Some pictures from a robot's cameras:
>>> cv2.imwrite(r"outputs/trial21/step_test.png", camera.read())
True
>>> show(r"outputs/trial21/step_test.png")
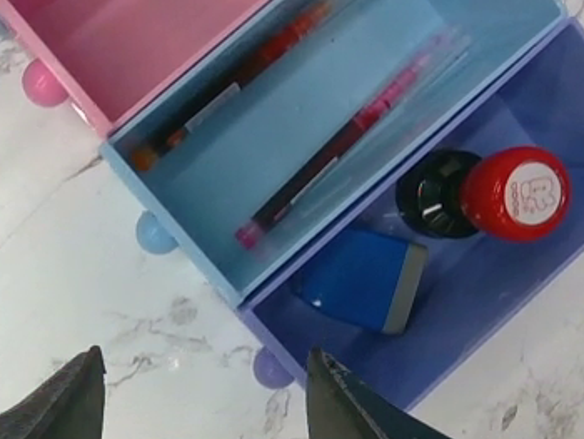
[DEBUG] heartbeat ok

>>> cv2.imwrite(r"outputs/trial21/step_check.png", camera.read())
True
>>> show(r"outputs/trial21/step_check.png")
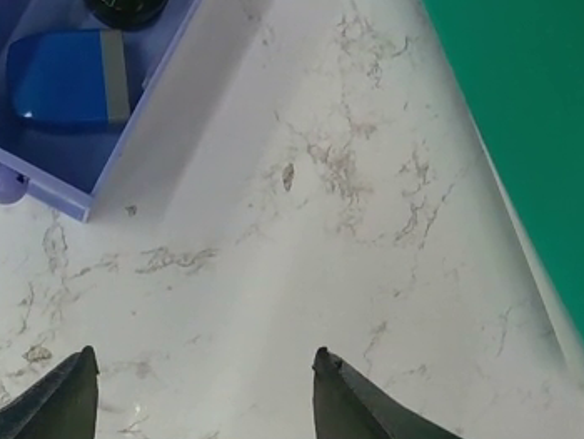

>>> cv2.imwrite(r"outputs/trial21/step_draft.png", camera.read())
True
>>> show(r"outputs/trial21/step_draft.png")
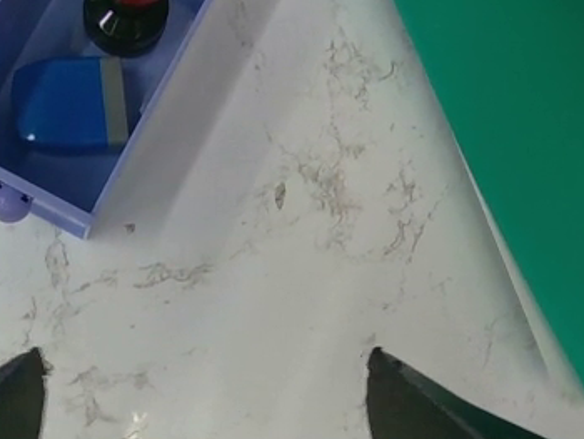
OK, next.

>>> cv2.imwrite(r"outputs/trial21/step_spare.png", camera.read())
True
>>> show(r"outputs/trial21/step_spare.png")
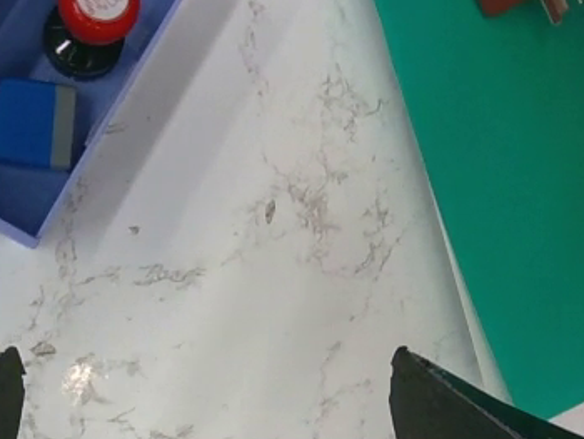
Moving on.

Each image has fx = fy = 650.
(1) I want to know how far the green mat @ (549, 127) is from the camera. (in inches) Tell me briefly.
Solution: About 16.4 inches.
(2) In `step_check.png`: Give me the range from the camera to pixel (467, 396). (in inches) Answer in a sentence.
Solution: I'd say 13.9 inches.
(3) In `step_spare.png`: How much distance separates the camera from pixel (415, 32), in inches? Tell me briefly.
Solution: About 15.4 inches from the camera.
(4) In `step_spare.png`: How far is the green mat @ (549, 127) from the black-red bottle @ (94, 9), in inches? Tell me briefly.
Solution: Roughly 10.8 inches in a straight line.
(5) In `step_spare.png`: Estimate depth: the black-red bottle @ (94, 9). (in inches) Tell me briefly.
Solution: 11.6 inches from the camera.
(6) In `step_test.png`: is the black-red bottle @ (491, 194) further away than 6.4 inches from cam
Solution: Yes.
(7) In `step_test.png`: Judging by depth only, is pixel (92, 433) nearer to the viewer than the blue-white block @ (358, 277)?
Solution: Yes.
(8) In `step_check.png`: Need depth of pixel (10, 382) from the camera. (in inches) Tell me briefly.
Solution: Estimated at 11.3 inches.
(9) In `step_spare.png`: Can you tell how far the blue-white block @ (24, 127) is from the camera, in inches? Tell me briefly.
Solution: Approximately 12.3 inches.
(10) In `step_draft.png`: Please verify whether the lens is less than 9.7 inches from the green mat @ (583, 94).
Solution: No.
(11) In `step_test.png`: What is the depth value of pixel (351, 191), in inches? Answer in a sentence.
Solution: Pixel (351, 191) sits about 10.1 inches away.
